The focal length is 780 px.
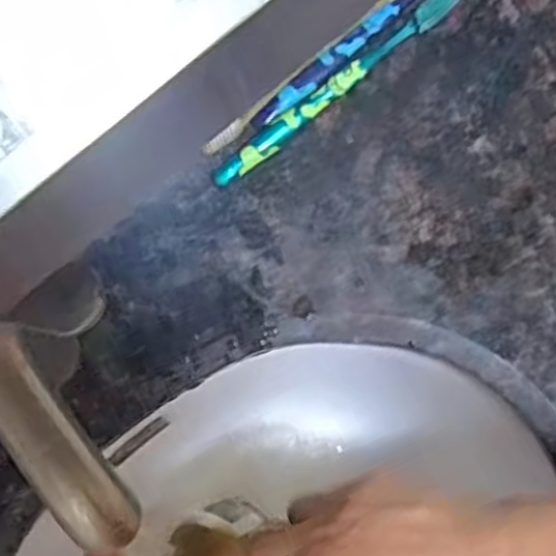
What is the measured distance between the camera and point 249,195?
1.539 ft

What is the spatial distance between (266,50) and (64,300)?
196mm

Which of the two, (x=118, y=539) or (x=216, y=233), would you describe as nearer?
(x=118, y=539)

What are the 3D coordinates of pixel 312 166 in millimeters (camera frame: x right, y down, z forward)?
(20, -66, 472)

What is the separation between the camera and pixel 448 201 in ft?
1.55

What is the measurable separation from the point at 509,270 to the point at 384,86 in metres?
0.13

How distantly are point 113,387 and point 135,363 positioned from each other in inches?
0.72

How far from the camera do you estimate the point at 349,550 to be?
35.3cm

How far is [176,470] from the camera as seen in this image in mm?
575

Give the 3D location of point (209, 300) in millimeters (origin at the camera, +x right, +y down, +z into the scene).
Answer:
(-40, 13, 456)

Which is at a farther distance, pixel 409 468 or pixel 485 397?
pixel 409 468

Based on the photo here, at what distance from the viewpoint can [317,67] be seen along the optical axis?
480mm

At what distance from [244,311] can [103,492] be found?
16.8 cm

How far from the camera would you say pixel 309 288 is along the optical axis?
17.95 inches

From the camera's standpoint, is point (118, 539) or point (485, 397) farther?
point (485, 397)

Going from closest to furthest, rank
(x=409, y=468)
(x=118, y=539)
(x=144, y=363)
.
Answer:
(x=118, y=539) → (x=144, y=363) → (x=409, y=468)

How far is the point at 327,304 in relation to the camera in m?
0.45

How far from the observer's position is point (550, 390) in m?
0.45

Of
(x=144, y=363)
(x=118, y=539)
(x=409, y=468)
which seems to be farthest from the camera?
(x=409, y=468)

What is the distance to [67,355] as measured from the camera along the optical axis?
1.434 ft

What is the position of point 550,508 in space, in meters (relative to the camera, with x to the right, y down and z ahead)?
(0.117, 0.099, 0.337)

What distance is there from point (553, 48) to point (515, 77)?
0.03 metres

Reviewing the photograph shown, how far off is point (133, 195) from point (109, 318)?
0.251ft
